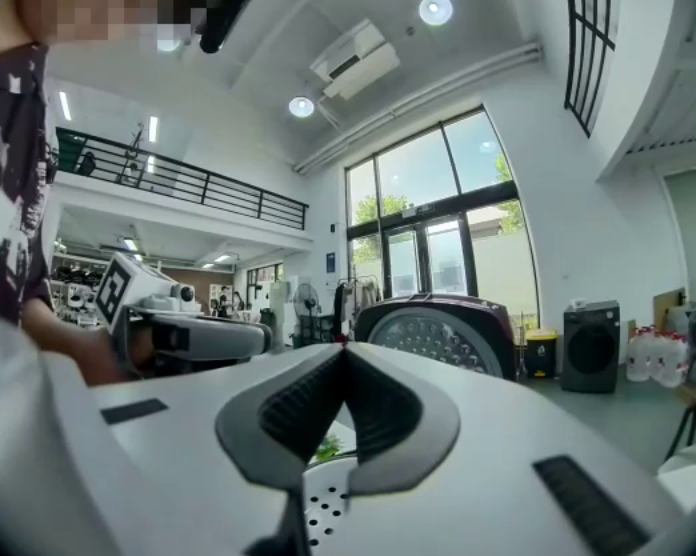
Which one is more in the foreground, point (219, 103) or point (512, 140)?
point (512, 140)
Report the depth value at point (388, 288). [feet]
around 13.1ft
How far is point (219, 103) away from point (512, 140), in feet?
around 20.0ft
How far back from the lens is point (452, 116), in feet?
around 9.6ft
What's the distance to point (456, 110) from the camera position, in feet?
around 9.0ft
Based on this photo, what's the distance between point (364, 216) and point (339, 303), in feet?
around 6.7ft
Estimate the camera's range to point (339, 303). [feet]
around 13.1ft
